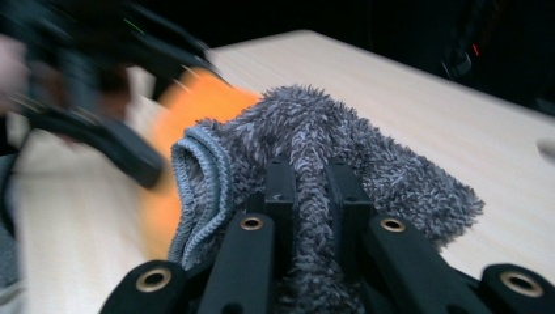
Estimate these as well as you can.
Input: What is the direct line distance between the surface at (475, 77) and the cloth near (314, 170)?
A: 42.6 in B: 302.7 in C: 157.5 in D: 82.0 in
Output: D: 82.0 in
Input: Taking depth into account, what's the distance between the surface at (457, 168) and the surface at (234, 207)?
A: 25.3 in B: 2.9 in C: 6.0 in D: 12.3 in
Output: D: 12.3 in
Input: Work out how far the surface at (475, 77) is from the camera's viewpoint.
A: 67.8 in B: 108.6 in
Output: A: 67.8 in
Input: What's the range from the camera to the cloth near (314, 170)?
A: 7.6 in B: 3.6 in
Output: B: 3.6 in
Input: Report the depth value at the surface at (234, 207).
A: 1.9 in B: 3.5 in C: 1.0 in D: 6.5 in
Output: B: 3.5 in
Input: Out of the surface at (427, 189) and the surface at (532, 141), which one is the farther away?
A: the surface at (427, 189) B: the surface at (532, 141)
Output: B: the surface at (532, 141)
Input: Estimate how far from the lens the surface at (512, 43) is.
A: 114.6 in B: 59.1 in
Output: B: 59.1 in
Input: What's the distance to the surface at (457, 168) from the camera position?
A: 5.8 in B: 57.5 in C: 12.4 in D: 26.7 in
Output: C: 12.4 in
